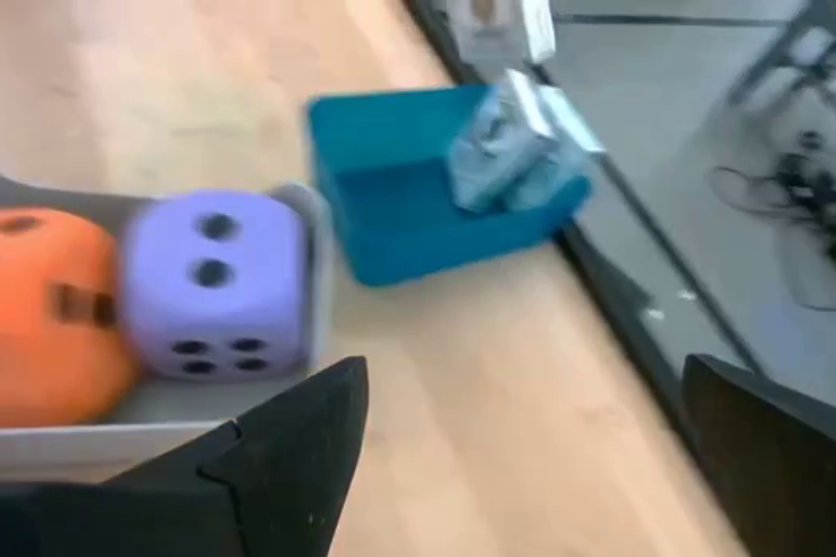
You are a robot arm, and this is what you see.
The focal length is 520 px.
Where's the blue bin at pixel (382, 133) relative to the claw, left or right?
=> Left
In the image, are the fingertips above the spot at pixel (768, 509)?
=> Yes
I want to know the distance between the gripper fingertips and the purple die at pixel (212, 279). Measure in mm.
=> 189mm
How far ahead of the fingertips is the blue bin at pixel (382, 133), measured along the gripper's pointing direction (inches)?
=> 12.4in
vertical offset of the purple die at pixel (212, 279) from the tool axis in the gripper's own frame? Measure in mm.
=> 25mm down
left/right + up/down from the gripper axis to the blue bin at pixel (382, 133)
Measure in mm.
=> 82mm left, 28mm up
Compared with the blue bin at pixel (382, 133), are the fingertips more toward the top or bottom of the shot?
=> Bottom
